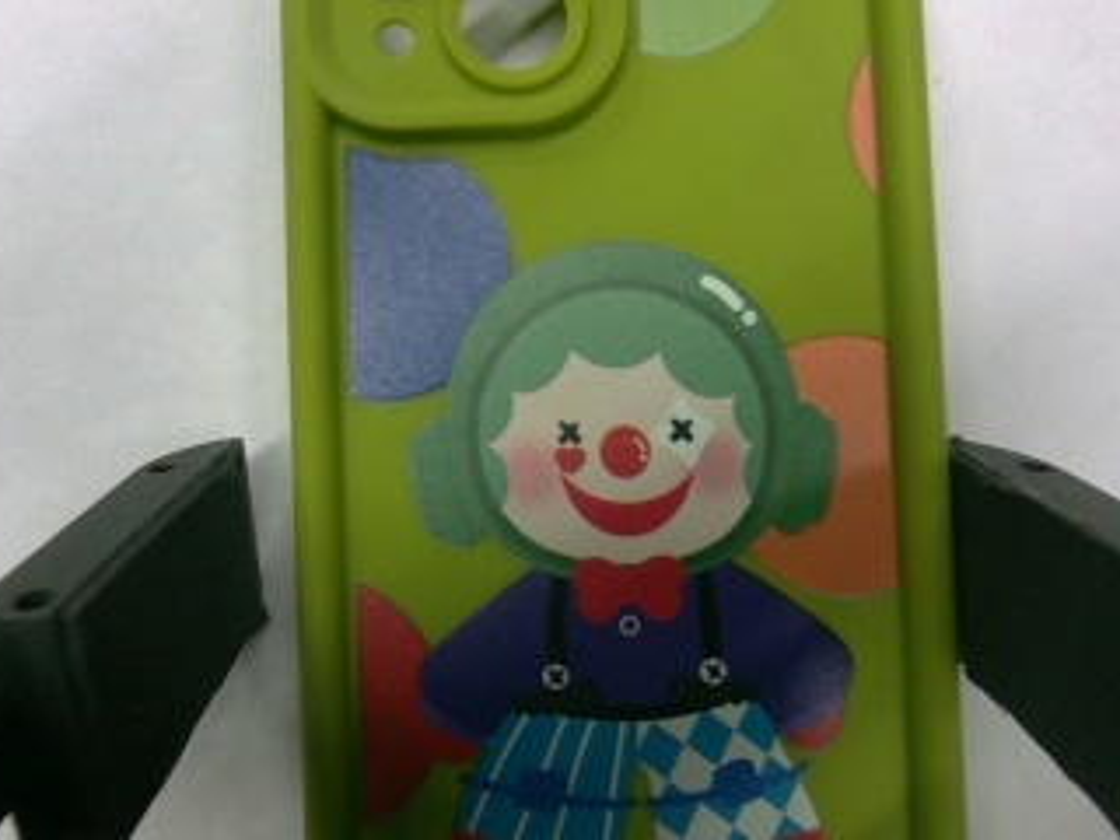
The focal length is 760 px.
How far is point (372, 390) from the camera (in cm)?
9.3
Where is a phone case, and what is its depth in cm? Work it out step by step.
Pixel: (621, 495)
Edge pixels: (296, 427), (940, 411)
Span in pixels = √((940 − 296)² + (427 − 411)²) = 644 px
Physical span ≈ 7.6 cm
Depth = focal length × physical span ÷ span in pixels = 760 × 7.6 ÷ 644 = 9.0 cm
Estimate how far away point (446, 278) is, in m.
0.093
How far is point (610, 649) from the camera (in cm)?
9.1
